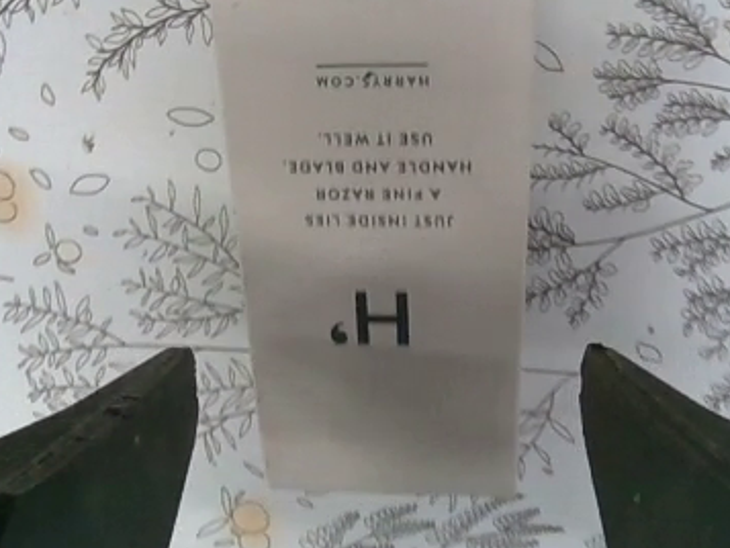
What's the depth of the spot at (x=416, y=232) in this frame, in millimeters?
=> Approximately 151 mm.
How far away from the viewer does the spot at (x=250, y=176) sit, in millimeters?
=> 150 mm from the camera.
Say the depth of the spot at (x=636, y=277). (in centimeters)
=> Approximately 19.3 cm.
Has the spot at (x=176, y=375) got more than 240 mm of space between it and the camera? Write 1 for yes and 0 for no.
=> 0
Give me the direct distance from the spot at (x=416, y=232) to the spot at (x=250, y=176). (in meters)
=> Somewhere around 0.033 m.
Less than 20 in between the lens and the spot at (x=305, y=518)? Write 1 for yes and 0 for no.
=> 1
